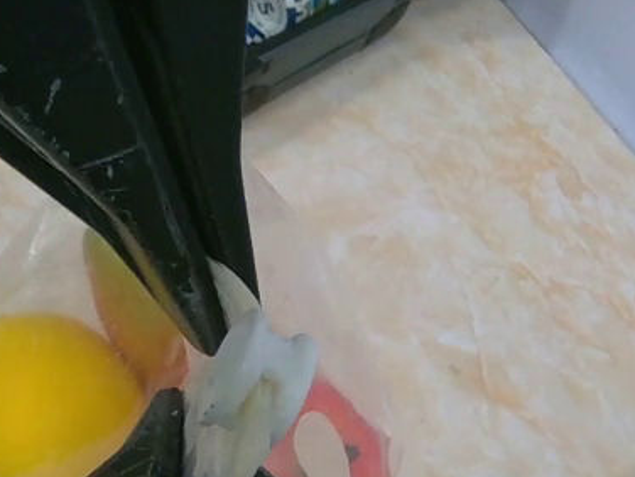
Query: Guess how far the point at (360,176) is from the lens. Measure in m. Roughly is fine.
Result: Maybe 0.48 metres.
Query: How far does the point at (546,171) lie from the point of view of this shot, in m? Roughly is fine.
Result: 0.55 metres from the camera.
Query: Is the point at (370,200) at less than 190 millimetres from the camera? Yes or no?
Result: no
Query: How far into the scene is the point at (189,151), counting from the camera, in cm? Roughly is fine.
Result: Approximately 10 centimetres.
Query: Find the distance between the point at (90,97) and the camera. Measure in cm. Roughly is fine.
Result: About 8 centimetres.
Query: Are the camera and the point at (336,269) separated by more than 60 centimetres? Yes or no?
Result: no
